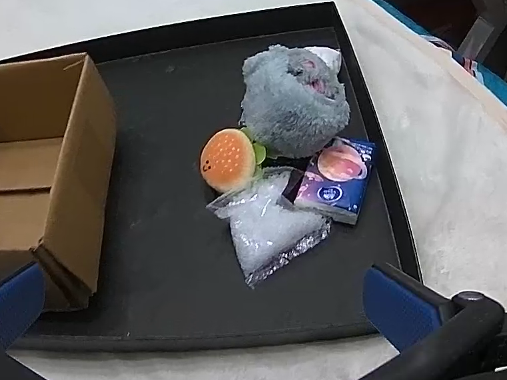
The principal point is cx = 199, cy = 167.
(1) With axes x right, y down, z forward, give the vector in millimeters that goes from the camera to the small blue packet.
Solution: (99, 22, 349)
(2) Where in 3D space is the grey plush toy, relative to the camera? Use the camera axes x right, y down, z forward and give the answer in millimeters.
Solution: (63, -26, 334)
